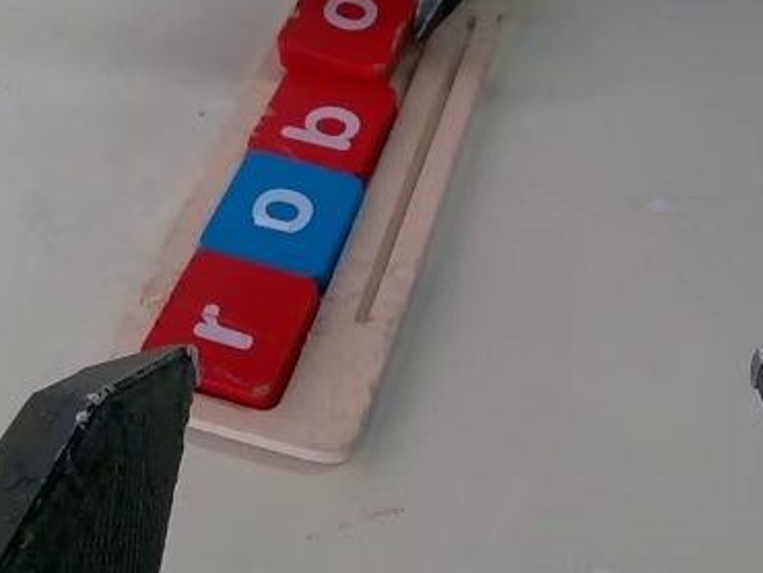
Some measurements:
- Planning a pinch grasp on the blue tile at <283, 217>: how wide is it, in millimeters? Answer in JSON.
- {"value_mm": 30}
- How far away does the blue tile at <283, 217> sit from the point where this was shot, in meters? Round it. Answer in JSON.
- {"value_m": 0.19}
